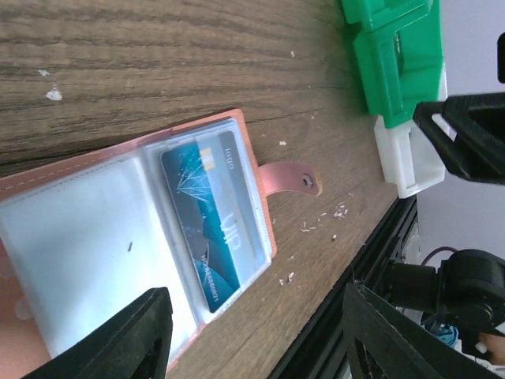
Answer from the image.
* **gripper lateral delta to the blue credit card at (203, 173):** Left 1.1 inches.
* **the blue credit card depth along approach from the fingertips:** 2.9 inches.
* **the blue credit card vert. offset from the tool axis, wrist cam:** Up 0.6 inches.
